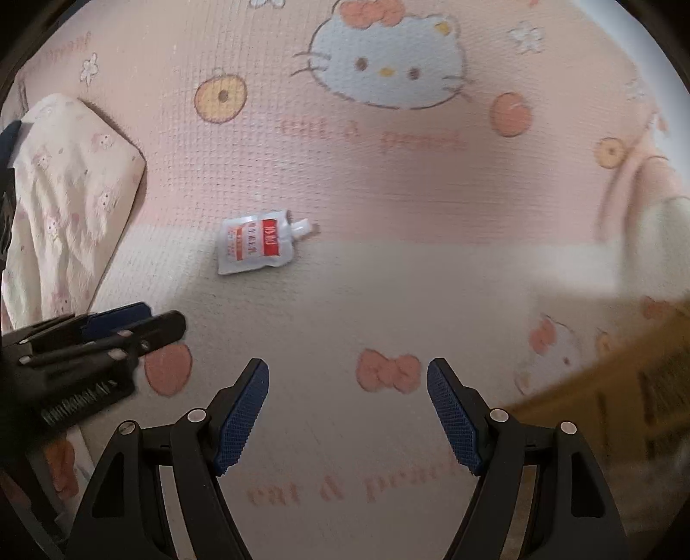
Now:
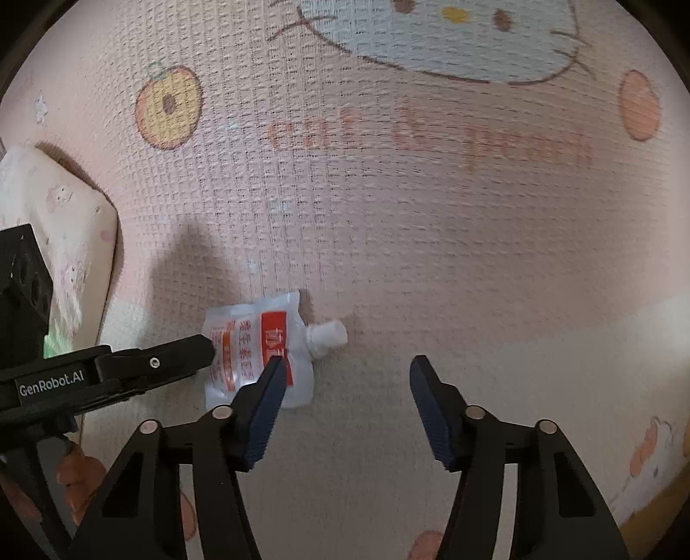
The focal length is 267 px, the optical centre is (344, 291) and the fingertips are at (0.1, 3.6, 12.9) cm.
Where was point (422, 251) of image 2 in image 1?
[353, 194]
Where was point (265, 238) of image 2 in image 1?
[268, 181]
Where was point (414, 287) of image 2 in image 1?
[348, 210]
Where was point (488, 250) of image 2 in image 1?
[390, 197]
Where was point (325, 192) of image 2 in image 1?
[306, 159]
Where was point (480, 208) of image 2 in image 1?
[386, 174]
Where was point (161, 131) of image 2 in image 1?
[213, 111]
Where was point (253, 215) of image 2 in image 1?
[263, 168]
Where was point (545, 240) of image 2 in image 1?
[427, 194]
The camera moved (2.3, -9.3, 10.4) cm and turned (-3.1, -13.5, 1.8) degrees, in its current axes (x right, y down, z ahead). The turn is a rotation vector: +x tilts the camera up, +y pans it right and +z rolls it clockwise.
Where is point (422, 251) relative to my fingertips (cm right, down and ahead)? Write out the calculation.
Same point in image 1: (353, 194)
Lens distortion: too large to triangulate
Depth by eye ≈ 13.4 cm
Right of the camera ≈ 4.1 cm
Down from the camera ≈ -2.1 cm
Offset = (right, down, depth) - fingertips = (4.1, -2.1, 13.4) - (0.1, 3.6, 12.9) = (4.0, -5.7, 0.5) cm
If I closed now, would that point be between the fingertips? no
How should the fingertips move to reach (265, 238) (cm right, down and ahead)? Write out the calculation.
Same point in image 1: (268, 181)
Lens distortion: too large to triangulate
Depth by eye ≈ 14.7 cm
Right of the camera ≈ -4.6 cm
Down from the camera ≈ -3.1 cm
Offset = (right, down, depth) - fingertips = (-4.6, -3.1, 14.7) - (0.1, 3.6, 12.9) = (-4.7, -6.7, 1.8) cm
If I closed now, would that point be between the fingertips? no
